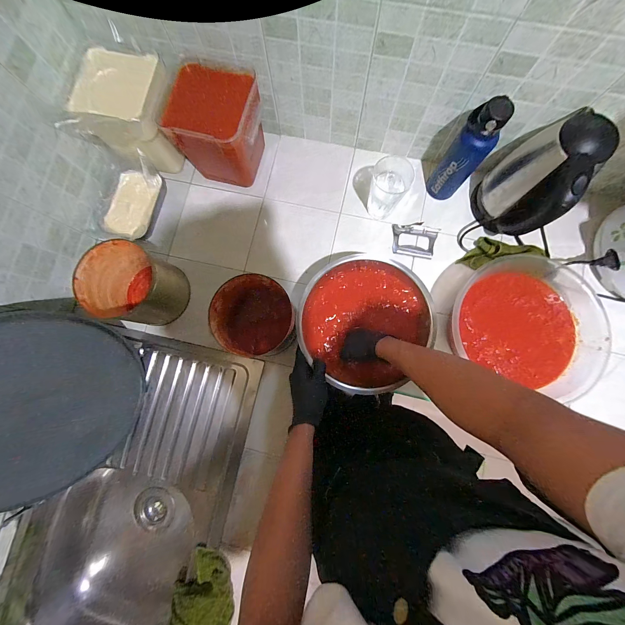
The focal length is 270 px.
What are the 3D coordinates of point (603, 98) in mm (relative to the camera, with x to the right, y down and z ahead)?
(505, -370, 459)

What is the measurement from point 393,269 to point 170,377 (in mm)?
573

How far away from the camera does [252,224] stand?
26.34 inches

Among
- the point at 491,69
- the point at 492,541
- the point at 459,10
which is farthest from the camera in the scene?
the point at 491,69

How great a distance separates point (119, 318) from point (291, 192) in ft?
1.651

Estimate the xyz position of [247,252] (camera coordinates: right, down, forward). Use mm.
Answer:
(-164, -150, 668)

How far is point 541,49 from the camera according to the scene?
413 millimetres

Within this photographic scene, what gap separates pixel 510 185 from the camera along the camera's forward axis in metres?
0.550

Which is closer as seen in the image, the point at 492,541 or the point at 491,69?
the point at 492,541

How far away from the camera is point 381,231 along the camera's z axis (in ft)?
2.176

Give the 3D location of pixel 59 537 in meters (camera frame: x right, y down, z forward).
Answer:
(-0.601, 0.535, 0.629)

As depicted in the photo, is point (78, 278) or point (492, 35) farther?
point (78, 278)

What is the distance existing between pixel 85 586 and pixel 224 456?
51.8 cm

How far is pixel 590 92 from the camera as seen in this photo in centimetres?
45.7

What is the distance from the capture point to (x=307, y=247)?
662 mm

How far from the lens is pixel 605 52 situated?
401mm

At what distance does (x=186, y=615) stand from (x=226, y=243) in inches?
32.10

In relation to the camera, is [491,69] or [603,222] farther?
[603,222]

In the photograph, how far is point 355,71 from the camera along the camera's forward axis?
50.9 cm

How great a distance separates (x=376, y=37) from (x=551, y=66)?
0.946 feet

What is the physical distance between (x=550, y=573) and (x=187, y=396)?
2.092 ft

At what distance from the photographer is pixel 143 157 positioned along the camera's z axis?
0.613 metres

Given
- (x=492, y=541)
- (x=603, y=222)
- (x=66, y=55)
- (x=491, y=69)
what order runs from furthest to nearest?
(x=603, y=222)
(x=66, y=55)
(x=491, y=69)
(x=492, y=541)
